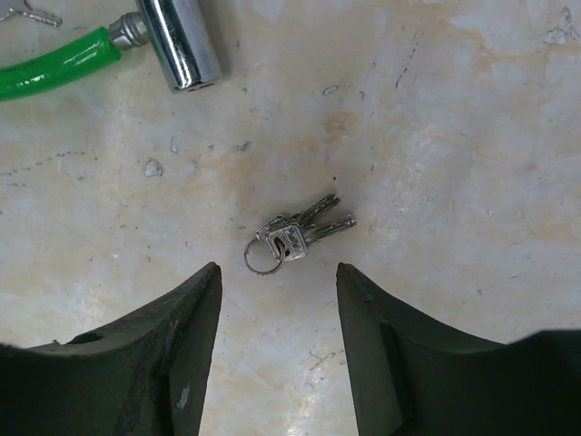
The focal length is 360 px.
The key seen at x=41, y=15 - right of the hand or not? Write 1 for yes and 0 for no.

0

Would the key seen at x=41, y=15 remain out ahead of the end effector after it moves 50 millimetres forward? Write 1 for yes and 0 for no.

1

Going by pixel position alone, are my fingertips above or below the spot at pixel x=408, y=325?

above

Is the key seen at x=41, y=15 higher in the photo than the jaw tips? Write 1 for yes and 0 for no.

1

